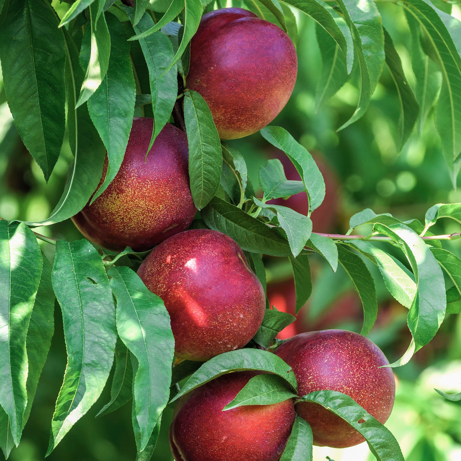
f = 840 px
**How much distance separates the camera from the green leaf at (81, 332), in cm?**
Depth: 38.9 centimeters.

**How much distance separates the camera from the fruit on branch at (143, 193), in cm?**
Depth: 45.9 centimeters.

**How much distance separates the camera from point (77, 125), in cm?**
Depth: 47.1 centimeters.

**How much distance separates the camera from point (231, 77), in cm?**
Depth: 47.1 centimeters.

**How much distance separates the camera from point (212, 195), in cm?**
Depth: 47.5 centimeters.

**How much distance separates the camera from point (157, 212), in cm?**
Depth: 46.7 centimeters.

